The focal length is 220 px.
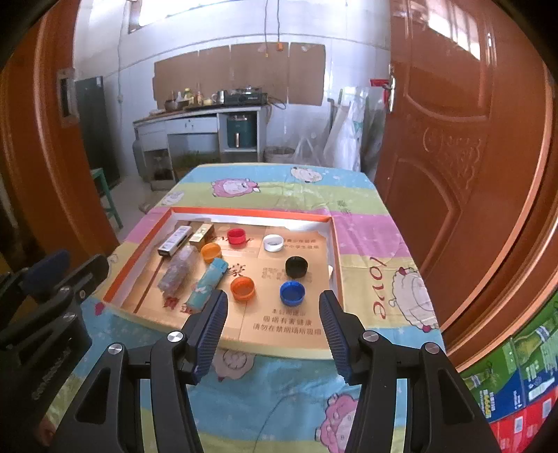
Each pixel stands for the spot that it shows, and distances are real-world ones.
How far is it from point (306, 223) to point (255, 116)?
5.059 feet

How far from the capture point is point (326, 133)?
73.18 inches

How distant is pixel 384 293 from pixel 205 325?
0.857 feet

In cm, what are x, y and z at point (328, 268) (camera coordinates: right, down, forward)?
(7.5, 4.2, 29.6)

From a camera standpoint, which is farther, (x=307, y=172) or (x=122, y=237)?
(x=122, y=237)

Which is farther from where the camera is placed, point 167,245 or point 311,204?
point 311,204

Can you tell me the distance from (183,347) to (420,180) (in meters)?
0.825

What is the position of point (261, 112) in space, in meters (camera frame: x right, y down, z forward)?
(-0.107, -0.973, 1.460)

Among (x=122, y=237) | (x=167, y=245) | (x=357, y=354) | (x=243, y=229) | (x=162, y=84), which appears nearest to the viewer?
(x=357, y=354)

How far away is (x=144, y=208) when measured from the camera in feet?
3.849

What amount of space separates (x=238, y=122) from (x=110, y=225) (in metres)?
1.574

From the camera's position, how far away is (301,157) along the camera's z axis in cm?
129.3

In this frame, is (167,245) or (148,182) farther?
(148,182)

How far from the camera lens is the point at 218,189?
1.652ft

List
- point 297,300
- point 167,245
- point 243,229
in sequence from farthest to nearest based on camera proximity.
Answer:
point 243,229 > point 167,245 > point 297,300

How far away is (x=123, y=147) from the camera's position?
2.107 meters

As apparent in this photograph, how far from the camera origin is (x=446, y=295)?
0.465 metres

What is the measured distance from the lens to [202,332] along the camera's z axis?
0.081 metres

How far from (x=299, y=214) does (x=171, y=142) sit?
182.9 centimetres

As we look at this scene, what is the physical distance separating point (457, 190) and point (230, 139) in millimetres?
1690

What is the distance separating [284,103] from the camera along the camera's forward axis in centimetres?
175.8

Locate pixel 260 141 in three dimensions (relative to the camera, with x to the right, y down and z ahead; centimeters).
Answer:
(-11.9, -79.6, 163.3)

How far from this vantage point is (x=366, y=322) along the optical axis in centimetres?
23.6
